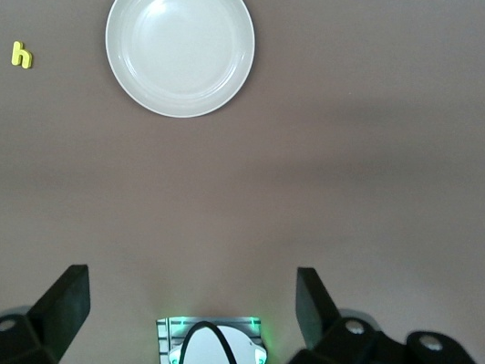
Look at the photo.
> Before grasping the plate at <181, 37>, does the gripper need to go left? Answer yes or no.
Yes
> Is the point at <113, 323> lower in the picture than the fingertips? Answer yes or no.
Yes
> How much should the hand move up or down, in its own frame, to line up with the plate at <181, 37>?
171 mm up
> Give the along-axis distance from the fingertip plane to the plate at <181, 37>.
344 mm
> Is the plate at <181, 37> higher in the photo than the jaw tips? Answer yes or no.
Yes
